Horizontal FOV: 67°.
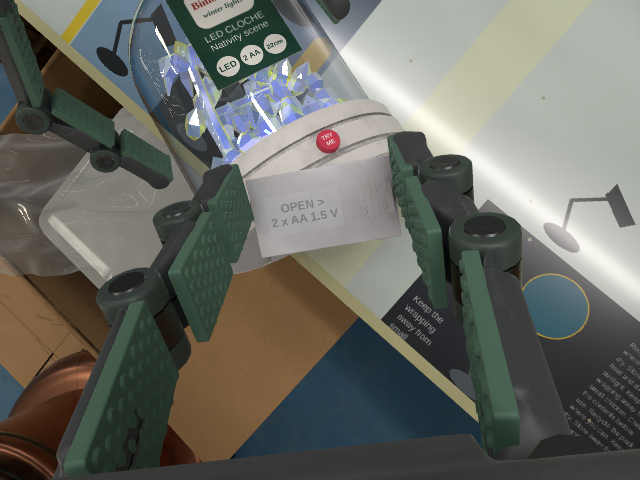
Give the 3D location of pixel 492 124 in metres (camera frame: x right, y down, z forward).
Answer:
(0.133, -0.089, 0.374)

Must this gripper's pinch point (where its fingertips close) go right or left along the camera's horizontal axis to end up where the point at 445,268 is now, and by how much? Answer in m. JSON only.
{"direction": "right", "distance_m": 0.035}

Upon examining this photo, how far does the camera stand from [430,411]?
3.660 ft

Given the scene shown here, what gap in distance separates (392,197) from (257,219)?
0.05 m

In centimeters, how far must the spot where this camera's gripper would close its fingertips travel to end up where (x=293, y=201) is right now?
2.4

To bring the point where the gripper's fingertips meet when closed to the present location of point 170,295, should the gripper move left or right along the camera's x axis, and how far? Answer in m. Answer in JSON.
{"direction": "left", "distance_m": 0.039}

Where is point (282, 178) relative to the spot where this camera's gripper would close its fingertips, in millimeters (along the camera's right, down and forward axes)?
(-13, -11, 21)

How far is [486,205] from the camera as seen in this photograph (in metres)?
0.38

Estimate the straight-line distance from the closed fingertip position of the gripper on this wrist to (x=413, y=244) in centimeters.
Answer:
4.0

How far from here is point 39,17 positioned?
444 millimetres

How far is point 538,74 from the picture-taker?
0.37m

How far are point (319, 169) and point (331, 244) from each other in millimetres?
30

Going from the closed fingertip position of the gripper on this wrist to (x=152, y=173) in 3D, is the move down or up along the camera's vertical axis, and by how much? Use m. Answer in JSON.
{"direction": "up", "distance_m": 0.026}

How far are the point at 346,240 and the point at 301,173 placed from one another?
3.2 centimetres

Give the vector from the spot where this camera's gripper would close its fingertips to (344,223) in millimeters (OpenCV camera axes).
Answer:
(11, 7, 23)

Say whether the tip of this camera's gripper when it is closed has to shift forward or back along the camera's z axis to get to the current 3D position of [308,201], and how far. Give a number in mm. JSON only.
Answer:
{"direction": "forward", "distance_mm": 22}

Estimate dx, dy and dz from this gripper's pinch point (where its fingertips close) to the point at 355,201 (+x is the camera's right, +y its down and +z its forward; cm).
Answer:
(1.5, -0.2, 2.1)

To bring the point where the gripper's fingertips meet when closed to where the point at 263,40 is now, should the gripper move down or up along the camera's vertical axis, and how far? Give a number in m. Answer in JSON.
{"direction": "up", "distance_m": 0.097}

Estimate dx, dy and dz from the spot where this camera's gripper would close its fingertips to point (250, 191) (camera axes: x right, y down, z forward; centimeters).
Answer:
(-2.6, -0.6, 2.3)

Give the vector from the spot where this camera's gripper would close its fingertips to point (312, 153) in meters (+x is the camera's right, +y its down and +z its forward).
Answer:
(-0.002, -0.031, 0.082)
